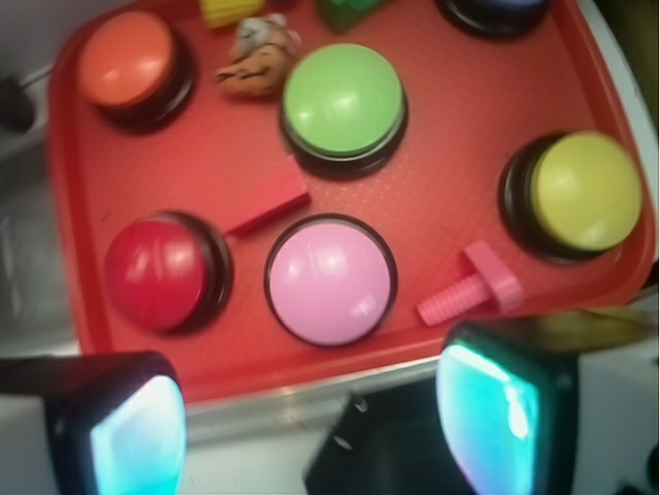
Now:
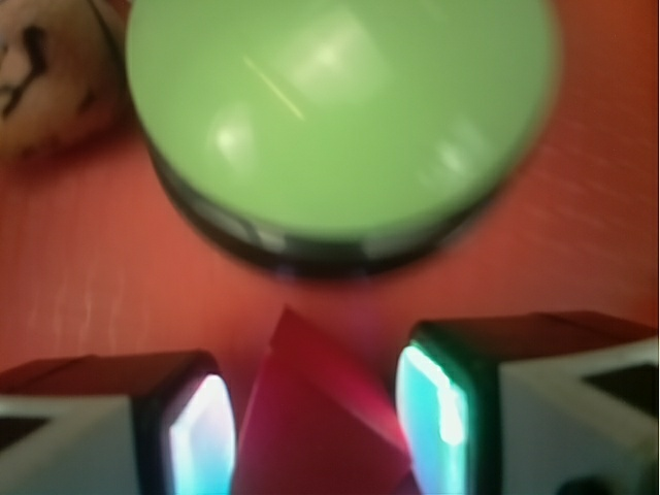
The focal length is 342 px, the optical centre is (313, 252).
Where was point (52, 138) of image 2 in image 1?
[250, 92]
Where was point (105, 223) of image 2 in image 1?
[252, 127]
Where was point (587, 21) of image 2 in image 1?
[460, 119]
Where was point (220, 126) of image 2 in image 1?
[303, 110]
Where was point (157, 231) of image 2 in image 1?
[268, 136]
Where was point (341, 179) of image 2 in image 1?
[327, 135]
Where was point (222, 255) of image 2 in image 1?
[287, 153]
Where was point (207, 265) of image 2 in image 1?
[281, 154]
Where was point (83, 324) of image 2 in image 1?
[229, 157]
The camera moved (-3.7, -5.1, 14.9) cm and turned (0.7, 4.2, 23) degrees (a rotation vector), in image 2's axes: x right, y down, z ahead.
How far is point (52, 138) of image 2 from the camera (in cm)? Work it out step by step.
Same point in image 1: (250, 92)
Lens distortion: too large to triangulate
Depth ≈ 7.2 cm
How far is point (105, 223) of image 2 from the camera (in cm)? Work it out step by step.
Same point in image 1: (252, 127)
Lens distortion: small
Without the rotation = (252, 127) rotated by (-0.7, -4.2, -23) degrees = (182, 168)
Shift in x = 182 - 105 = 77 px
Pixels from centre = 182 - 313 = -131 px
Depth = (focal length * move right - pixels from centre * move ahead) / shift = (342 * (-3.7) - (-131) * 14.9) / 77 = (-1265.4 - (-1951.9)) / 77 = 686.5 / 77 = 8.9 cm
